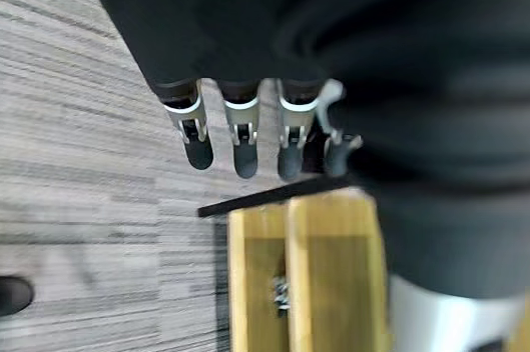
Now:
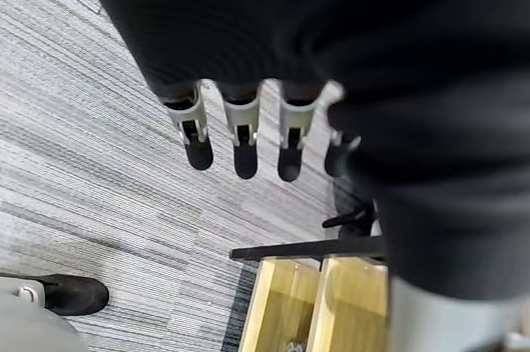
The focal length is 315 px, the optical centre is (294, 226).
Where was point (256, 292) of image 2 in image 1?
[233, 244]
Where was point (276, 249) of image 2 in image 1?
[241, 201]
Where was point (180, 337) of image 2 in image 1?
[174, 302]
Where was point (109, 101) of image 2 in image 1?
[9, 90]
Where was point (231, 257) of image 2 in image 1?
[199, 216]
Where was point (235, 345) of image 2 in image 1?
[226, 292]
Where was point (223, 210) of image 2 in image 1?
[177, 172]
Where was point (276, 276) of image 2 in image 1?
[246, 224]
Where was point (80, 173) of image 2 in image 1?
[11, 178]
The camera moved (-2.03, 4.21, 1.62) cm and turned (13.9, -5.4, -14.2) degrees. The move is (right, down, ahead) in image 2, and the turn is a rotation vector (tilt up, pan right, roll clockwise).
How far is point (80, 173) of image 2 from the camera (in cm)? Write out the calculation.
In image 1: (11, 178)
Lens distortion: small
Corrected for the turn = (11, 178) rotated by (-13.9, 5.4, 14.2) degrees = (77, 197)
Shift in y = 197 − 173 = 24 px
Pixels from centre = 197 − 226 = -29 px
Depth = (focal length × move down − pixels from centre × move ahead) ÷ shift = (315 × 4.21 − (-29) × 1.62) ÷ 24 = (1326.15 − (-46.98)) ÷ 24 = 1373.13 ÷ 24 = 57.2 cm
